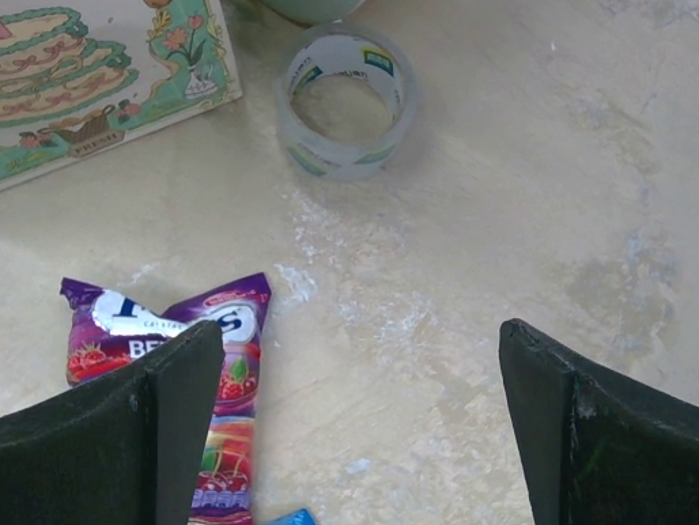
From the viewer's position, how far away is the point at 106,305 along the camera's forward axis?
11.78 inches

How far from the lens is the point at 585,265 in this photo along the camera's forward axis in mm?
386

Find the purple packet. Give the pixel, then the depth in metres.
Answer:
(235, 403), 0.304 metres

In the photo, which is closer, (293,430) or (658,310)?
(293,430)

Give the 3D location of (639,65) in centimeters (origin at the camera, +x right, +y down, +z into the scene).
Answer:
(23.9, -16.1, 43.1)

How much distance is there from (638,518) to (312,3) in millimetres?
336

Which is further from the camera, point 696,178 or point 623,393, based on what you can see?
point 696,178

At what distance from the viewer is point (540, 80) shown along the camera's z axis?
418mm

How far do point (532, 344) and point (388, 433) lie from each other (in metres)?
0.243

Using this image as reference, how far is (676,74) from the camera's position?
1.421 feet

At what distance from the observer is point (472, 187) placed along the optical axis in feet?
1.284

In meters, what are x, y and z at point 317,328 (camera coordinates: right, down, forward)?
(-0.021, 0.044, 0.357)

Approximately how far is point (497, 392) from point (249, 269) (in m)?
0.187

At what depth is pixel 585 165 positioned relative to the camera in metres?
0.405

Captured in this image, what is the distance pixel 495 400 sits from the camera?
0.358 meters

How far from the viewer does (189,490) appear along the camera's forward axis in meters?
0.122

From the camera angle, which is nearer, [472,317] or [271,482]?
[271,482]

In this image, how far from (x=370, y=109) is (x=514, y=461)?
0.268 m
